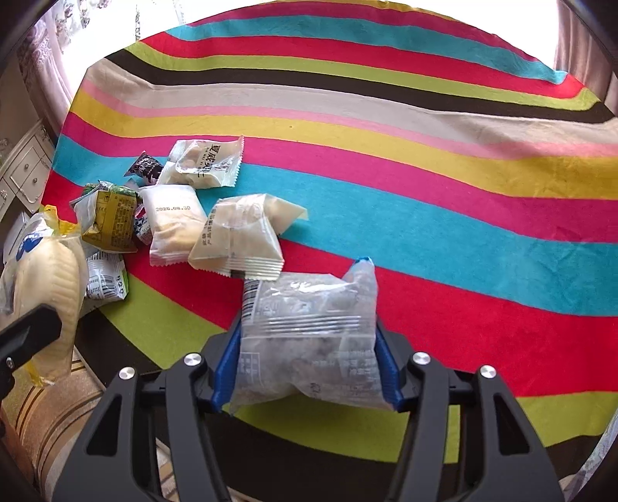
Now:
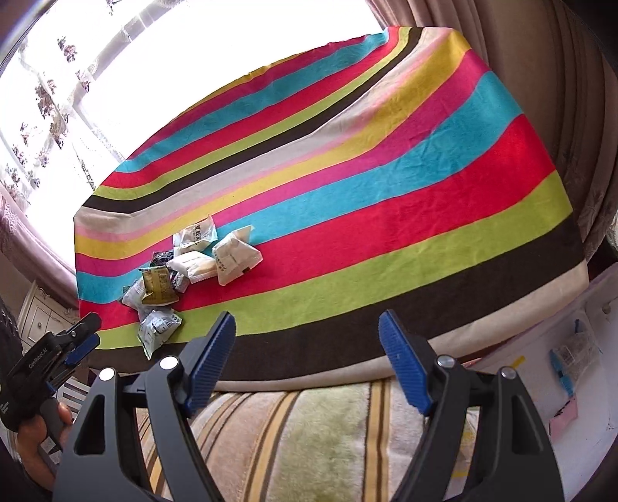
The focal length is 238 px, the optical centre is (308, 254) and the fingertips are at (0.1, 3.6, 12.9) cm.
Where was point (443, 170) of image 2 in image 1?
[568, 301]
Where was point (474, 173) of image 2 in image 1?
[587, 331]
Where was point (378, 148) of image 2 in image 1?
[518, 203]
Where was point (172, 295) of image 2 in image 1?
[128, 245]
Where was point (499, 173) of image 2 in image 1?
[604, 352]
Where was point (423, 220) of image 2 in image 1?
[527, 365]
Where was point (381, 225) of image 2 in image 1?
[490, 345]
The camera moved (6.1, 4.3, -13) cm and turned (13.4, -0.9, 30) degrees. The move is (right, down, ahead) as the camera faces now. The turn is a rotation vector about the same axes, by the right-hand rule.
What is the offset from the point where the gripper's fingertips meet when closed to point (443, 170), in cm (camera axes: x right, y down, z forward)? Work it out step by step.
Same point in image 1: (568, 301)
Lens distortion: too large to triangulate
Depth by eye ≈ 23.1 cm
Right of the camera ≈ 15.6 cm
Down from the camera ≈ -9.7 cm
Offset = (right, down, depth) - fingertips = (15.6, -9.7, 23.1) - (0.1, 3.6, 12.9) = (15.5, -13.3, 10.2) cm
If I closed now, would that point be between the fingertips? no
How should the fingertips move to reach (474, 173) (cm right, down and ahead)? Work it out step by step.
Same point in image 1: (587, 331)
Lens distortion: too large to triangulate
Depth by eye ≈ 20.4 cm
Right of the camera ≈ 18.3 cm
Down from the camera ≈ -8.8 cm
Offset = (right, down, depth) - fingertips = (18.3, -8.8, 20.4) - (0.1, 3.6, 12.9) = (18.2, -12.4, 7.5) cm
If I closed now, would that point be between the fingertips? no
